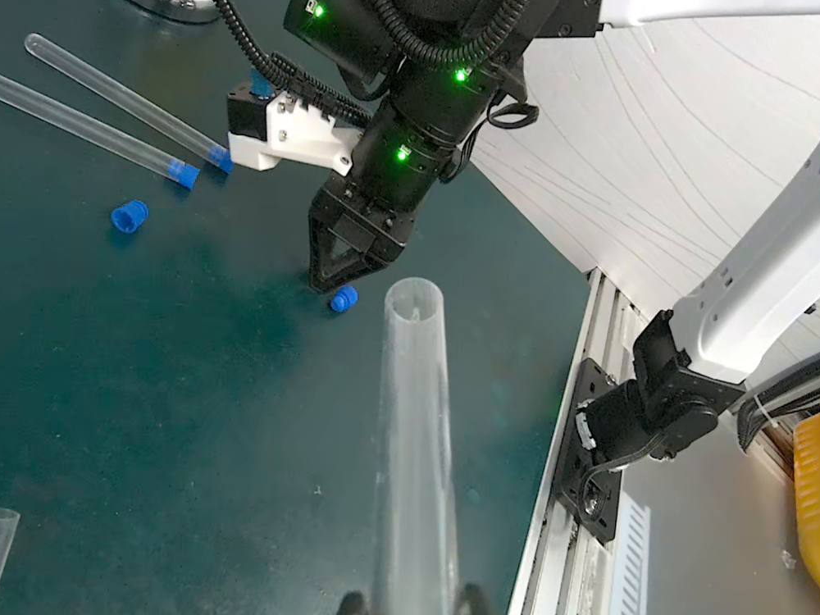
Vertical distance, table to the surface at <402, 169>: 14.2 centimetres
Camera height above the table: 30.7 centimetres
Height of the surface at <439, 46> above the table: 20.9 centimetres
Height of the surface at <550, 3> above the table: 25.8 centimetres
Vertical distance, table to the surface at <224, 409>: 0.0 centimetres
